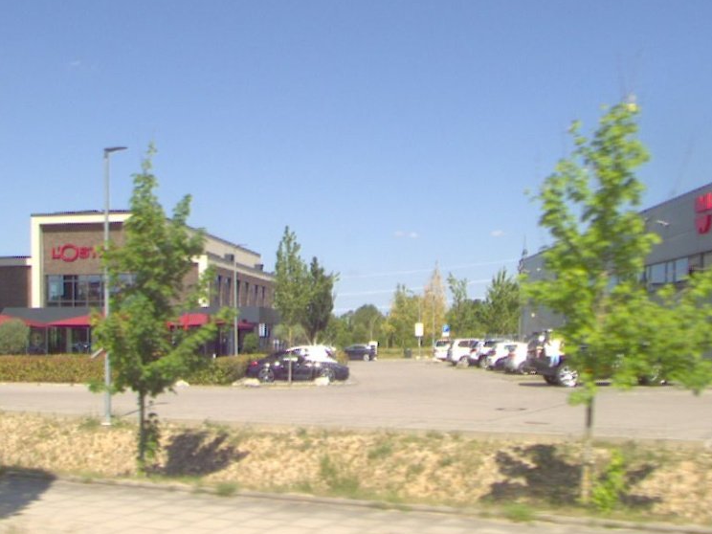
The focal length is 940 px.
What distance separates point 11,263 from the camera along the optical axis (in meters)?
59.0

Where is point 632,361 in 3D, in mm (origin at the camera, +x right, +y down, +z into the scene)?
(3273, 1104, 11512)

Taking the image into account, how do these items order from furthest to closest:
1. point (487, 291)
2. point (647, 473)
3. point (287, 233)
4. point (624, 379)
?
1. point (487, 291)
2. point (287, 233)
3. point (647, 473)
4. point (624, 379)

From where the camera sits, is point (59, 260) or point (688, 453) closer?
point (688, 453)

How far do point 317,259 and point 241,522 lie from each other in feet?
153

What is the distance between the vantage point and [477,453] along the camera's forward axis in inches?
633

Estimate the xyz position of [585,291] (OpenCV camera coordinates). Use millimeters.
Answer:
(2792, 309, 11848)

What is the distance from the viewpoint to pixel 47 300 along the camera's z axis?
58.8 meters

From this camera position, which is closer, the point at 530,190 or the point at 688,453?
the point at 530,190

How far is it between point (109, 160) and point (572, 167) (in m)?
12.4

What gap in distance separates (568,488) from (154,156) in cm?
829

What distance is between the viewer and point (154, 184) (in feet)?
49.7

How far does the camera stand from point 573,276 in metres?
11.6

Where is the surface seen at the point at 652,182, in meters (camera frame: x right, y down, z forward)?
(3.42, -0.92, 11.44)

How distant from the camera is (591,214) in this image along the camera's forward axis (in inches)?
465

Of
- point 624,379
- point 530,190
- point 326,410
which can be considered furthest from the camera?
point 326,410

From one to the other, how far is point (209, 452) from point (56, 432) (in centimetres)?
457

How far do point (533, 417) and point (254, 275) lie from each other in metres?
49.5

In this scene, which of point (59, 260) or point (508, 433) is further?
point (59, 260)

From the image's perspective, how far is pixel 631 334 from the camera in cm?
1130

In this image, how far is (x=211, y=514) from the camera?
25.3 feet

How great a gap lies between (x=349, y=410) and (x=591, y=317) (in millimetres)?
12485

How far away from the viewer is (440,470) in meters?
15.7
